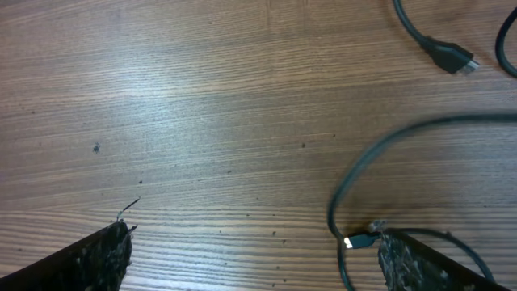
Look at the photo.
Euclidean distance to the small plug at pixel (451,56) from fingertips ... 10.3in.
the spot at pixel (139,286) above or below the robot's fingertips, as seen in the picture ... Below.
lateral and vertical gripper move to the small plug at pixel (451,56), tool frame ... 7.1in right / 1.6in up.
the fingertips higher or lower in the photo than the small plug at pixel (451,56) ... Lower.
